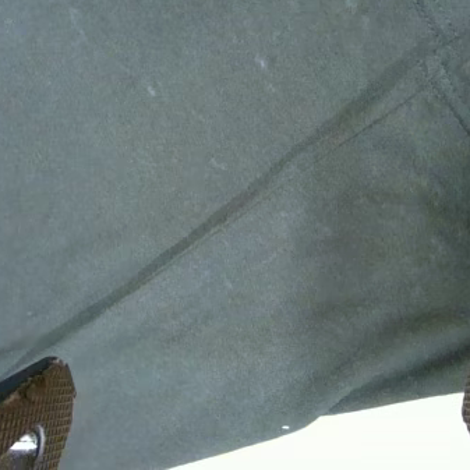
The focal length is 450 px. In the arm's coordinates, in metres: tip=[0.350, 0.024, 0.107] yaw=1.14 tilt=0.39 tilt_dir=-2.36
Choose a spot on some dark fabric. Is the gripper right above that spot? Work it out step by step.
Dark fabric: pixel (198, 179)
Spot straight below the gripper: (363, 226)
Offset right in the image ≈ -0.082 m
Offset up in the image ≈ 0.014 m
Image right, in the arm's axes = (cos(yaw), sin(yaw)) = (cos(1.14), sin(1.14)) = (0.418, 0.909)
Image up, in the arm's axes = (-sin(yaw), cos(yaw)) = (-0.909, 0.418)
Move = offset right * image right + offset up * image up = -0.082 * (0.418, 0.909) + 0.014 * (-0.909, 0.418) = (-0.047, -0.069) m
Goal = tip + move = (0.350, 0.024) + (-0.047, -0.069) = (0.303, -0.045) m
Length of the move = sqrt((-0.047)^2 + (-0.069)^2) = 0.083 m
Lined up (within 0.02 m)? 0.083 >= 0.02, so no
